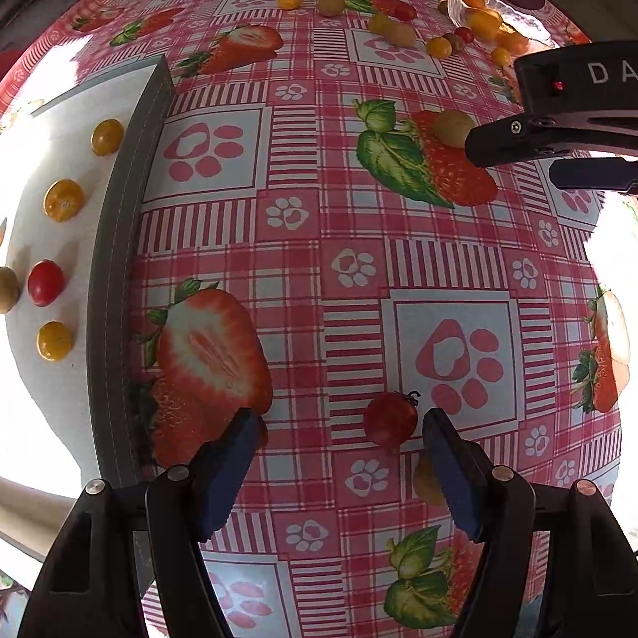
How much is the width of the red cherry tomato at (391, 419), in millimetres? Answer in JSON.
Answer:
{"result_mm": 22}
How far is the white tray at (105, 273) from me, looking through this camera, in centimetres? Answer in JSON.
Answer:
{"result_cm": 9.5}
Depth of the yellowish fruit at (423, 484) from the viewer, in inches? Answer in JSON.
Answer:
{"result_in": 4.4}
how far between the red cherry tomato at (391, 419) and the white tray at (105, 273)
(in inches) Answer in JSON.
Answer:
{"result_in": 5.1}
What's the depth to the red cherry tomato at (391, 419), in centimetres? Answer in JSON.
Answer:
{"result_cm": 11.3}
